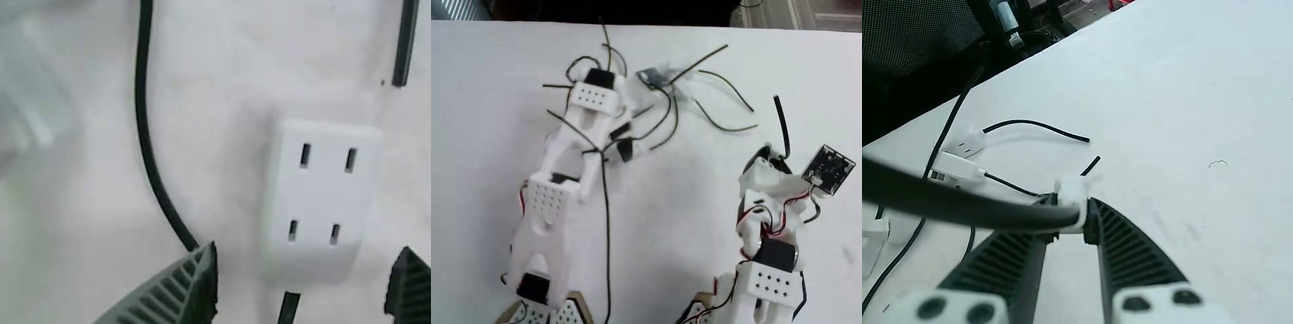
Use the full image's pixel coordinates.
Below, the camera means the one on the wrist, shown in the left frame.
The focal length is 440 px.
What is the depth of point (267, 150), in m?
0.145
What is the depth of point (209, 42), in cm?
13.3
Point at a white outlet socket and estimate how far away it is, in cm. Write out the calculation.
Location: (320, 204)
Edges: (262, 201), (368, 213)
Size in pixels = √((368 - 262)² + (213 - 201)²) = 107 px
Real size ≈ 3.5 cm
Distance from the camera = focal length × real size / size in pixels = 440 × 3.5 / 107 = 14.4 cm
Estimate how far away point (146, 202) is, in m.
0.155
